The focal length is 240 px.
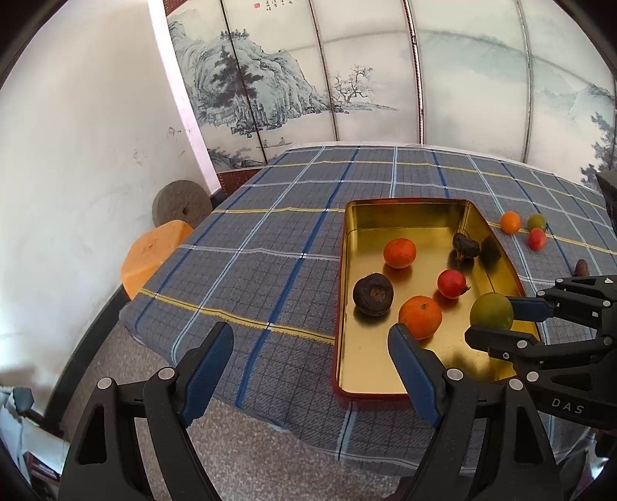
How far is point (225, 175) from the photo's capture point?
1.66 meters

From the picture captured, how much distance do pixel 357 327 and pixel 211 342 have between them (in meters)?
0.16

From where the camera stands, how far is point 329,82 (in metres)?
0.95

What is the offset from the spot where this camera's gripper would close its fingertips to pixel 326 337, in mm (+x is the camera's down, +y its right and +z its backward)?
(39, 17, -93)

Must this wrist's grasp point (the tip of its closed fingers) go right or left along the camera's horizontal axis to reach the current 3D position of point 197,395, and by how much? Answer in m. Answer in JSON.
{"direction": "left", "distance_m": 0.039}

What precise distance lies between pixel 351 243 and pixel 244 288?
14.9cm

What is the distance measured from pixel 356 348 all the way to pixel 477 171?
50.0 centimetres

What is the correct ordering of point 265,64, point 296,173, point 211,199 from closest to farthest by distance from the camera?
1. point 296,173
2. point 265,64
3. point 211,199

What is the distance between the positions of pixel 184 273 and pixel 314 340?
241 mm

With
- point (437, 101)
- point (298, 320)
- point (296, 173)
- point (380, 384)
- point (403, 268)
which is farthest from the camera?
point (437, 101)

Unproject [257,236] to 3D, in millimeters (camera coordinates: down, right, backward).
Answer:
(-39, -83, -369)

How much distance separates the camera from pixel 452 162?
18.34 inches

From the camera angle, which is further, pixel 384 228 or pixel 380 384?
pixel 384 228

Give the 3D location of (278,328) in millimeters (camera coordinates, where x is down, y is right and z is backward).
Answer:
(71, -32, -239)

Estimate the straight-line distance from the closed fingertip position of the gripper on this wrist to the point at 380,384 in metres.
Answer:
0.11

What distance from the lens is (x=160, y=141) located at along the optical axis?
1.25 metres

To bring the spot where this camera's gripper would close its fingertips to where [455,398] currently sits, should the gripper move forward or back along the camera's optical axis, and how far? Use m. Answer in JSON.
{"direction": "back", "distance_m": 0.074}

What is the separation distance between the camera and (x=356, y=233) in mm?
323

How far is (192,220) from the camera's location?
60.01 inches

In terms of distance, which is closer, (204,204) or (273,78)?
(273,78)

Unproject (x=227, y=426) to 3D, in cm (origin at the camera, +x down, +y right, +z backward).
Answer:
(61.1, -30.2, -68.5)

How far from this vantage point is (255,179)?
55.3 cm

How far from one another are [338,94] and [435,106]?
49.9 cm

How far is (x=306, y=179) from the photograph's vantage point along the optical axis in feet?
1.63

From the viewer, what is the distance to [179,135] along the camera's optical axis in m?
1.37

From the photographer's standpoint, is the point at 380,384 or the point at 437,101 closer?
the point at 380,384

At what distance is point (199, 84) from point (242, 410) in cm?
174.6
